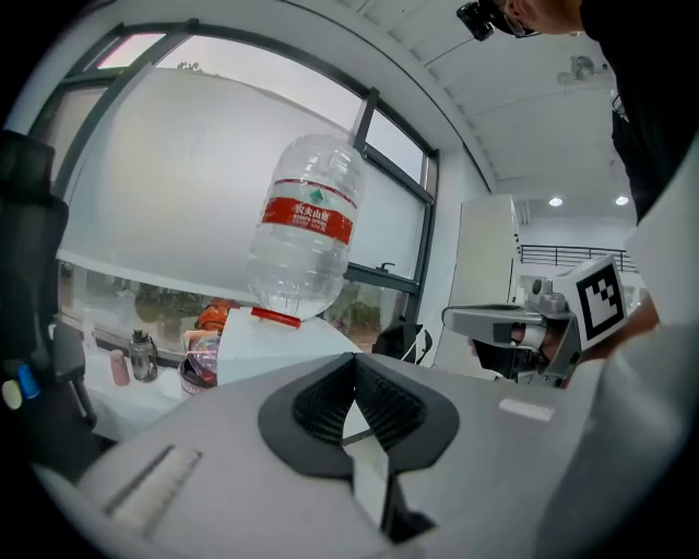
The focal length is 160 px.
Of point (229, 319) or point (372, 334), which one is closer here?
point (229, 319)

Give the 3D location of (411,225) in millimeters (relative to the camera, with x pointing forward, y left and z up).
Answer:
(1303, -503, 451)

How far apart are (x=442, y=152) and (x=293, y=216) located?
1.96 metres

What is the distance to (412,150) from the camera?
4.345ft

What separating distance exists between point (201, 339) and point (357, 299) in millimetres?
922

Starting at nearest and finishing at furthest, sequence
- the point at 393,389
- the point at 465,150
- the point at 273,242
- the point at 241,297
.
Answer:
the point at 393,389 → the point at 273,242 → the point at 241,297 → the point at 465,150

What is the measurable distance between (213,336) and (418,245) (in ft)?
4.96

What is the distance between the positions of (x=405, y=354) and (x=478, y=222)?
1105 millimetres

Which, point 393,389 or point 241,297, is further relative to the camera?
point 241,297

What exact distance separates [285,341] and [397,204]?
1.22 metres

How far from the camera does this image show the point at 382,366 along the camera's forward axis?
91 mm

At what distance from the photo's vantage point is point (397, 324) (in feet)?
3.40

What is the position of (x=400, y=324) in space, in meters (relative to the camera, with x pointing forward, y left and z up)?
(1.010, -0.313, -0.292)

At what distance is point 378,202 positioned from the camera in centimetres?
108.0

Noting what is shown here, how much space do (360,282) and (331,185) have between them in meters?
0.78

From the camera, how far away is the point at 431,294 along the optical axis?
4.186ft

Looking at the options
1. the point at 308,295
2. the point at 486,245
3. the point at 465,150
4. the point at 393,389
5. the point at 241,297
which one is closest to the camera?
the point at 393,389

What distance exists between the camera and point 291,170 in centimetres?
29.3

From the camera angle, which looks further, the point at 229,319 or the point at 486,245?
the point at 486,245

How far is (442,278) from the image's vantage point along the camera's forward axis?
1221 millimetres

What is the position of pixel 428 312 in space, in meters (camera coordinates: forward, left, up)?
(1.268, -0.635, -0.276)

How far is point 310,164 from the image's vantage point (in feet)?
0.96

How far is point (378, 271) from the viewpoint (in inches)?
43.45
